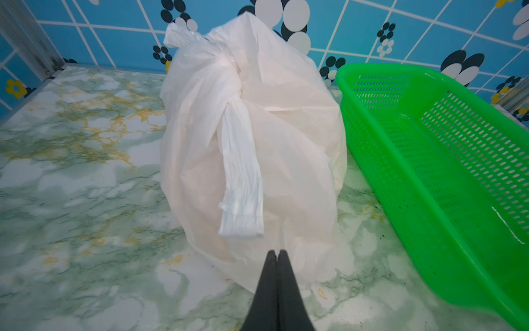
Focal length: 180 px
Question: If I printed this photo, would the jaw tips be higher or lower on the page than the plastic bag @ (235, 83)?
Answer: lower

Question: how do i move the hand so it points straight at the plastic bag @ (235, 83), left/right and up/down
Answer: left 34 millimeters, up 66 millimeters

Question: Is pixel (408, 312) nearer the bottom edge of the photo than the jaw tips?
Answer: yes

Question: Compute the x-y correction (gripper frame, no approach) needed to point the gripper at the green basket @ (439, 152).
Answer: right 332 millimeters, down 77 millimeters

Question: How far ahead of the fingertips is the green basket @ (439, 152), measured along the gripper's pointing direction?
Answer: 266 millimeters

